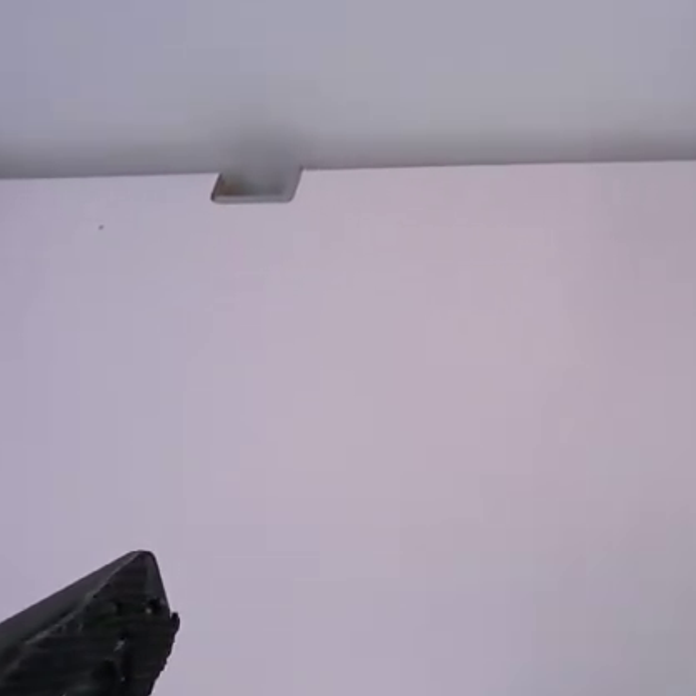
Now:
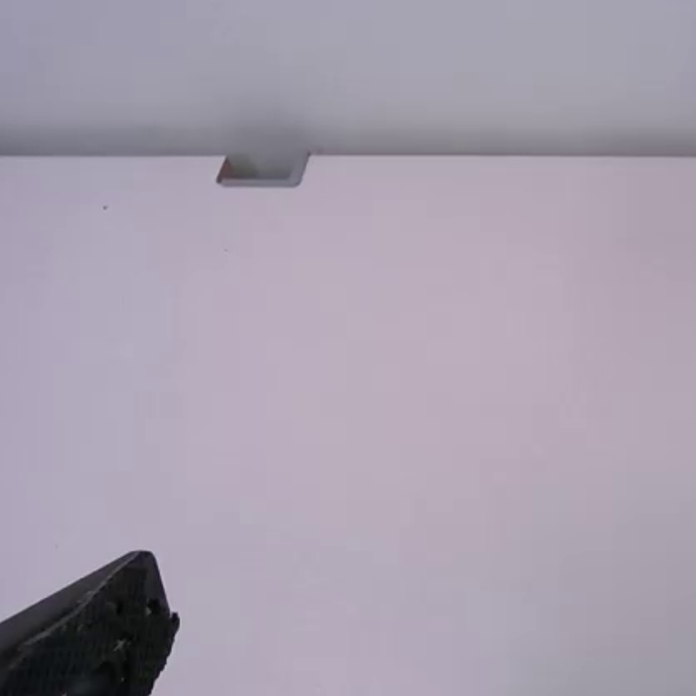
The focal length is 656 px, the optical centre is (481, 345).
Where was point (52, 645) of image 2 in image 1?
on the gripper
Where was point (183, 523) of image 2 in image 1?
[184, 540]
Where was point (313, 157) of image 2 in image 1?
[306, 172]
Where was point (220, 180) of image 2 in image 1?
[214, 198]
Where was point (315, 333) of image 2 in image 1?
[311, 347]
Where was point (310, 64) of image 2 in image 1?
[300, 80]
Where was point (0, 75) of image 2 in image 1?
out of view
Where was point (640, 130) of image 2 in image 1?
[629, 136]
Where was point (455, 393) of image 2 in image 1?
[451, 403]
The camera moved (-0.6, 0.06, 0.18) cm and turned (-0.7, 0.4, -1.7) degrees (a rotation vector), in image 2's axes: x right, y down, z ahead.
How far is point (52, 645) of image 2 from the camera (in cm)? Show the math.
Same point in image 1: it moves with the camera, so can't triangulate
Estimated depth ≈ 7.1 cm
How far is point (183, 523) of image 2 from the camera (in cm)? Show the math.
Same point in image 1: (184, 540)
Lens distortion: small
Without the rotation = (184, 540) rotated by (0.7, -0.4, 1.7) degrees = (174, 523)
Shift in x = 174 - 183 = -9 px, too small to triangulate
Estimated depth ≈ 34.1 cm
